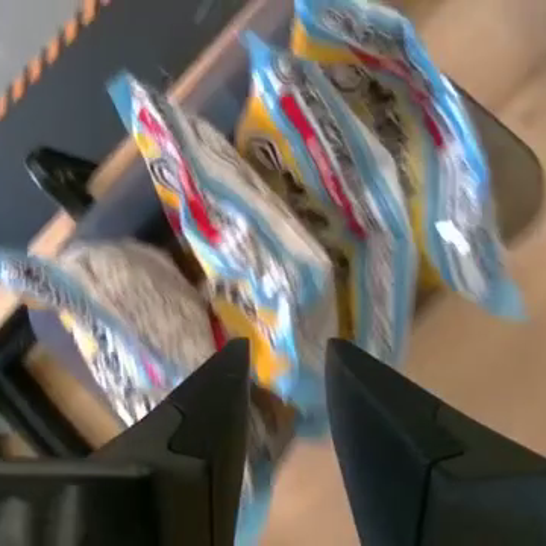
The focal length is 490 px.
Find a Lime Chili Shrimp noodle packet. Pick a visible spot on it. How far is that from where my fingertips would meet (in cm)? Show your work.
Where the fingertips would meet: pixel (294, 363), depth: about 11.0 cm
Lime Chili Shrimp noodle packet: pixel (264, 260), depth: about 14.3 cm
Forward = object depth - fingertip depth = 14.3 - 11.0 = 3.3 cm
Right of the fingertips: about -0.6 cm
Down from the fingertips: about -2.4 cm
Distance = sqrt(forward^2 + right^2 + down^2) = sqrt(3.3^2 + (-0.6)^2 + (-2.4)^2) = 4.1 cm
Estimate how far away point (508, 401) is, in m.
0.263
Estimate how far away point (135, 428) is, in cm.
6.5
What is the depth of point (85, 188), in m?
0.277
